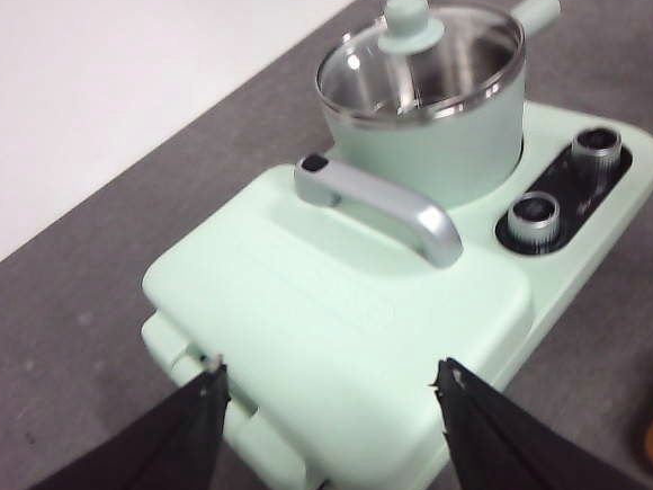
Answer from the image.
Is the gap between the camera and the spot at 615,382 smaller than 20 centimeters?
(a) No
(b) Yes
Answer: (a)
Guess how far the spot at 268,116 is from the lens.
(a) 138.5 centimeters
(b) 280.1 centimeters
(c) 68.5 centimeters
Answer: (c)
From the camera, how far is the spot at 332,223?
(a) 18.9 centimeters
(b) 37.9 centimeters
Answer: (b)
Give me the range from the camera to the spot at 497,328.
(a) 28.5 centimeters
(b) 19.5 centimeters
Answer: (a)
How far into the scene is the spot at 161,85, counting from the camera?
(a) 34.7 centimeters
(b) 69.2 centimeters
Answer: (b)
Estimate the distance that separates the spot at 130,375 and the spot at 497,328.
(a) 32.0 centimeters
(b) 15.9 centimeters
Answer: (a)
